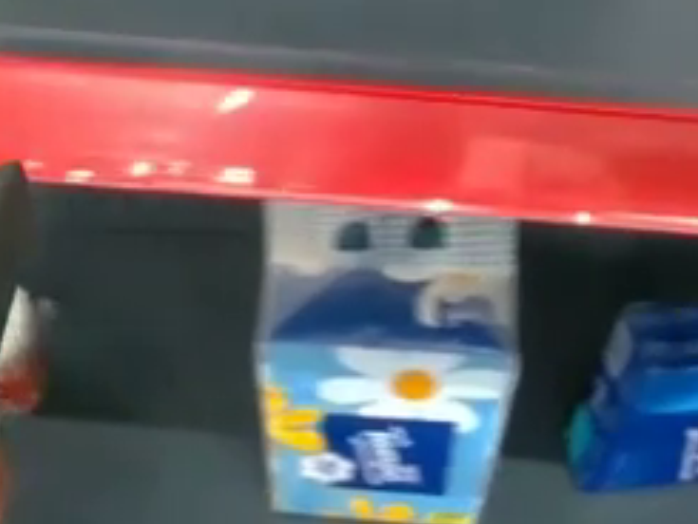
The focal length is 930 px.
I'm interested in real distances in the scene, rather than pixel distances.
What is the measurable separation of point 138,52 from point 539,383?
18.36 inches

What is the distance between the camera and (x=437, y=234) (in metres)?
0.50

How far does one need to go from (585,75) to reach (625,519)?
1.468ft

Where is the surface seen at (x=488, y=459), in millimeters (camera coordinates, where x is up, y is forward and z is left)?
(-118, 564, -83)

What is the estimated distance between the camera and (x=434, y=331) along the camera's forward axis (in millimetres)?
494

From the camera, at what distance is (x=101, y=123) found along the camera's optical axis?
29.1cm

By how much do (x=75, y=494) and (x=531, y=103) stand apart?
489 millimetres

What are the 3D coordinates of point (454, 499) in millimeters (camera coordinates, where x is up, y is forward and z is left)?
(-152, 605, -68)

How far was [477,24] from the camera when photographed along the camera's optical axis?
1.004ft

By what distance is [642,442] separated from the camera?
609 millimetres

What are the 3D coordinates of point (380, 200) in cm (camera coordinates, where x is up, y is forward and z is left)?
(2.0, 29.5, -1.0)

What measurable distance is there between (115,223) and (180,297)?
0.10 metres

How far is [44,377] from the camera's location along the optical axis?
0.70 meters

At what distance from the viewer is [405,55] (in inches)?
11.52

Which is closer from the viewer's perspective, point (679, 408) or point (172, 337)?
point (679, 408)

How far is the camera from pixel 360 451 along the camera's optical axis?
1.852 feet

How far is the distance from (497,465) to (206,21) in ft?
1.52

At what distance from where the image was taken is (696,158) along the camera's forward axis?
0.29 m

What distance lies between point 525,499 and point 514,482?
0.048 feet
